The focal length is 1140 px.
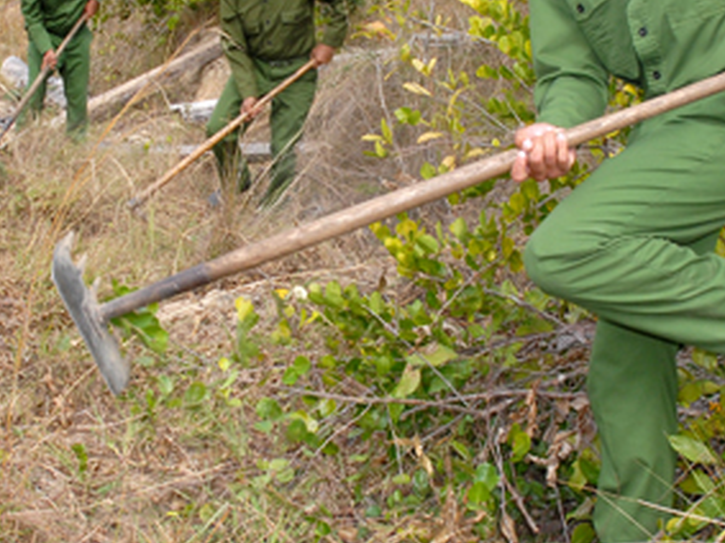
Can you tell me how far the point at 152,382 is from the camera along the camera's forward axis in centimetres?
394

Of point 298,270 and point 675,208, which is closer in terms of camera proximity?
point 675,208

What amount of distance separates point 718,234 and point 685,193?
1.20 feet

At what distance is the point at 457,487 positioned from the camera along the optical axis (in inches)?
125

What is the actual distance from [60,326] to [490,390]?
6.37 ft

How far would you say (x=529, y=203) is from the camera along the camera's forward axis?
3236 mm

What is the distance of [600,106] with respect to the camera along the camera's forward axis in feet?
9.56

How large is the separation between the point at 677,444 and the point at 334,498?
1086mm

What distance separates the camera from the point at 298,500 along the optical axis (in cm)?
331

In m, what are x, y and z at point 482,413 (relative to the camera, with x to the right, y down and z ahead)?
(0.34, 0.39, 3.16)

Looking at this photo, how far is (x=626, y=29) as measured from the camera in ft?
9.35

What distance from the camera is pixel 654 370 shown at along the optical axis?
280 centimetres

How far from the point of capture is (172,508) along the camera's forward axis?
3239mm

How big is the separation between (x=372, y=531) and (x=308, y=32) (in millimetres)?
4661

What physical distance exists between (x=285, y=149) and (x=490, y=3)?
3.61 m

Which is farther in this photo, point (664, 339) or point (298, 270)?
point (298, 270)

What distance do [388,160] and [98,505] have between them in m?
3.99

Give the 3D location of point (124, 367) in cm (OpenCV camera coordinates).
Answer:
(-63, 25, 304)

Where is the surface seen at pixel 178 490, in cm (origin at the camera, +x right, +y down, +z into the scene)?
(-53, 64, 335)

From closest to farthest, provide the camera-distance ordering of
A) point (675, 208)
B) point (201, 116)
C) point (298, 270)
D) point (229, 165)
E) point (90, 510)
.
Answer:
point (675, 208), point (90, 510), point (298, 270), point (229, 165), point (201, 116)

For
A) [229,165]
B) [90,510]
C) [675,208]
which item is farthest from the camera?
[229,165]

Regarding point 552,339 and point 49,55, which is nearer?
point 552,339

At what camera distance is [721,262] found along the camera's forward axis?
258 cm
